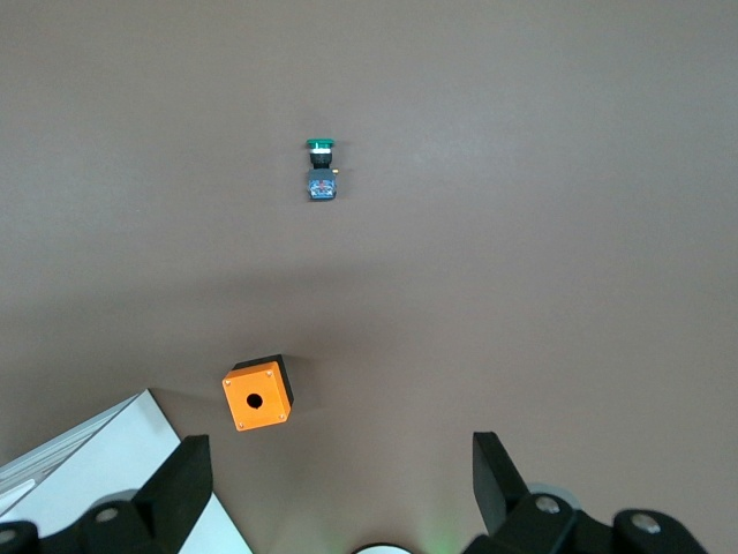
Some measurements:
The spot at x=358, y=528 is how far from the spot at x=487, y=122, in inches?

25.5 in

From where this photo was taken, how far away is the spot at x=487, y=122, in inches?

23.6 in

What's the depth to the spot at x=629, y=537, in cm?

9.2 cm

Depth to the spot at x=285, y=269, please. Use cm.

64.0 cm

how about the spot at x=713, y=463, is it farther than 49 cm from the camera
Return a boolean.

true

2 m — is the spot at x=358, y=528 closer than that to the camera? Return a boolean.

true

